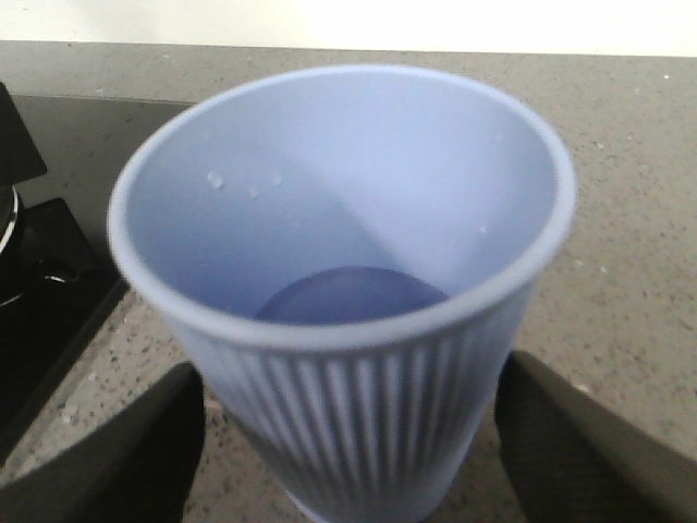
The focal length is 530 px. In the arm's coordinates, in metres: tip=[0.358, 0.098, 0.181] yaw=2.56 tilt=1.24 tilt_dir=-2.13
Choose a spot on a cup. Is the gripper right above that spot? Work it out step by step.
Cup: at (381, 179)
Where the gripper would land: (373, 512)
Error right in the image ≈ 0.010 m
Error up in the image ≈ 0.039 m
Image right, in the arm's axes = (cos(yaw), sin(yaw)) = (cos(2.56), sin(2.56)) = (-0.836, 0.549)
Image up, in the arm's axes = (-sin(yaw), cos(yaw)) = (-0.549, -0.836)
Move = error right × image right + error up × image up = 0.010 × (-0.836, 0.549) + 0.039 × (-0.549, -0.836) = (-0.030, -0.027) m
Target = tip + move = (0.358, 0.098) + (-0.030, -0.027) = (0.328, 0.071) m
Length of the move = √((-0.030)² + (-0.027)²) = 0.040 m
Lined up (within 0.02 m)? 0.040 ≥ 0.02, so no
